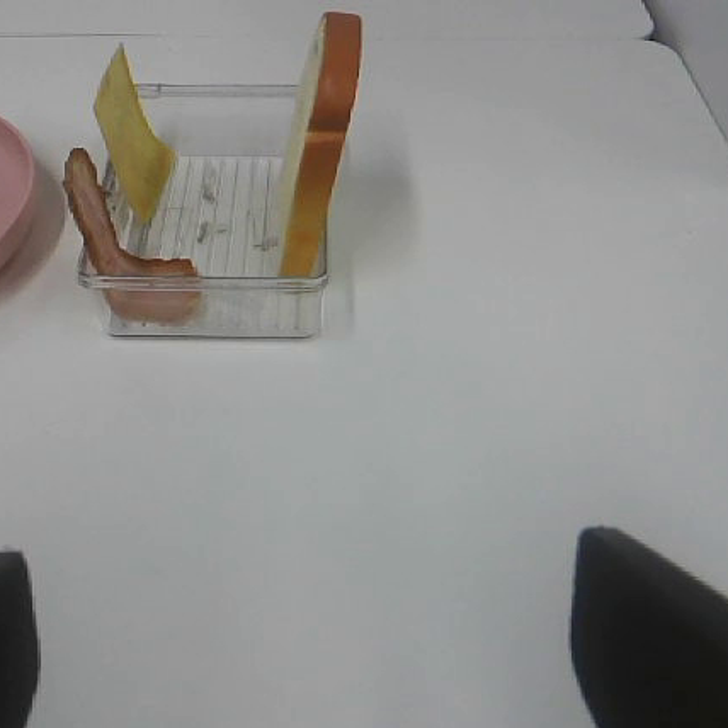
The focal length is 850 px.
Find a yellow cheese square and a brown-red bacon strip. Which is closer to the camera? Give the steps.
Yellow cheese square: at (135, 143), depth ≈ 52.6 cm
Brown-red bacon strip: at (113, 247), depth ≈ 46.1 cm
Compare the depths: 46.1 < 52.6
Closer to the camera: brown-red bacon strip
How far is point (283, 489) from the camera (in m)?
0.413
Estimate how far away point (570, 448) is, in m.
0.426
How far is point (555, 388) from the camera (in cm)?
45.1
